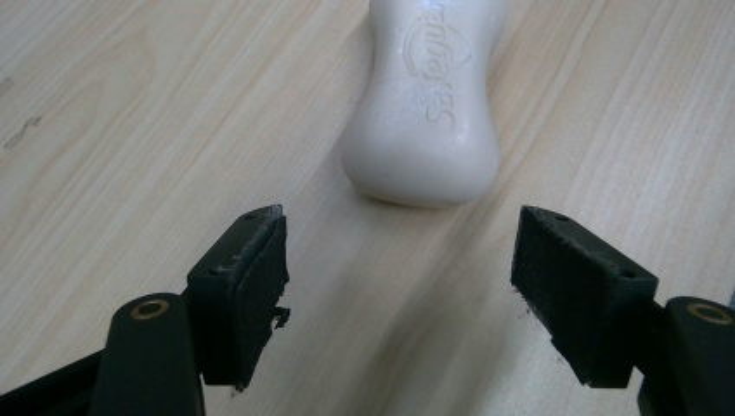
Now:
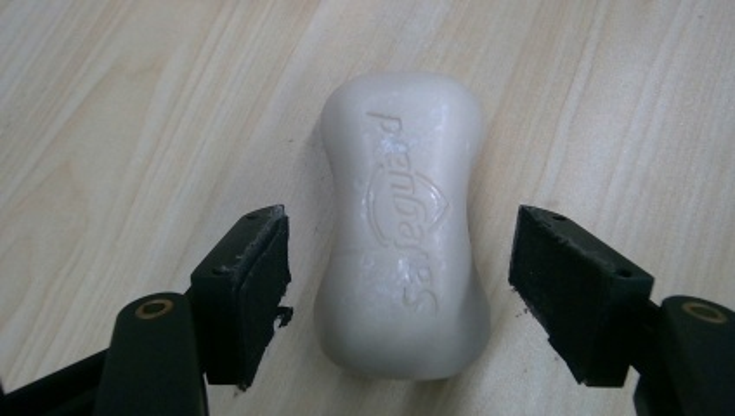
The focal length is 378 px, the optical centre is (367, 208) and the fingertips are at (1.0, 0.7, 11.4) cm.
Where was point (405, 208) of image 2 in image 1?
[435, 51]
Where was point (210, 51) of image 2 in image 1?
out of view
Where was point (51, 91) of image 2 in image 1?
out of view
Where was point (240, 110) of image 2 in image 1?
[297, 3]
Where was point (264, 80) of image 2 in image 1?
out of view
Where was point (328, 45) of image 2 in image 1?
out of view
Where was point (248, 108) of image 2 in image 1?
[305, 3]
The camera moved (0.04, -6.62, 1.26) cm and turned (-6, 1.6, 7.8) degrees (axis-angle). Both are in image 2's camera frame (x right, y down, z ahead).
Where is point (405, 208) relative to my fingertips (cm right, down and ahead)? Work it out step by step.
Match in image 1: (435, 51)
Lens distortion: small
Corrected for the turn = (435, 51) rotated by (6, -1.6, -7.8) degrees = (402, -4)
Disparity in y = -4 - 208 = -212 px
Pixels from centre = -4 - 208 = -212 px
Depth = (focal length × move down - pixels from centre × move ahead) / disparity = (378 × (-6.62) - (-212) × 1.26) / (-212) = (-2502.36 - (-267.12)) / (-212) = -2235.24 / (-212) = 10.5 cm
Right of the camera = (x - centre x) × depth / focal length = (405 - 367) × 10.5 / 378 = 1.1 cm
Down from the camera = (y - centre y) × depth / focal length = (208 - 208) × 10.5 / 378 = 0.0 cm
From the fingertips = (right, down, depth) - fingertips = (1.1, 0.0, 10.5) - (1.0, 0.7, 11.4) = (0.1, -0.7, -0.9) cm
Would the fingertips close on that exact spot? yes
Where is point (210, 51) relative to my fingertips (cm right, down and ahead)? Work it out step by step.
Match in image 1: out of view, so can't triangulate
Depth by eye ≈ 15.2 cm
Right of the camera = (x - centre x) × depth / focal length = (210 - 367) × 15.2 / 378 = -6.3 cm
Down from the camera = (y - centre y) × depth / focal length = (51 - 208) × 15.2 / 378 = -6.3 cm
From the fingertips = (right, down, depth) - fingertips = (-6.3, -6.3, 15.2) - (1.0, 0.7, 11.4) = (-7.3, -7.0, 3.8) cm
Would the fingertips close on that exact spot? no
